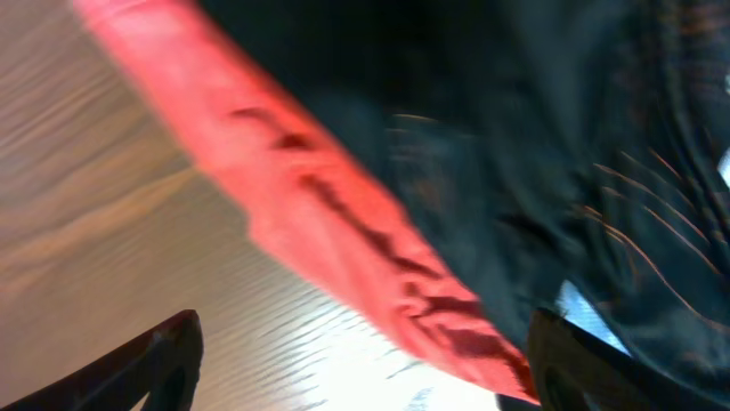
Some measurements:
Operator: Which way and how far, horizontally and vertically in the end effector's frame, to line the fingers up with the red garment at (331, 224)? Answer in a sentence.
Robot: Move the gripper 18 mm left and 28 mm down.
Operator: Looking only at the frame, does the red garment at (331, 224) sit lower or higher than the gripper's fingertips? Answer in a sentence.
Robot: In the frame, the red garment at (331, 224) appears higher than the gripper's fingertips.
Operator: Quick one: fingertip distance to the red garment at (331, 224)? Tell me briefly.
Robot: Estimated at 123 mm.
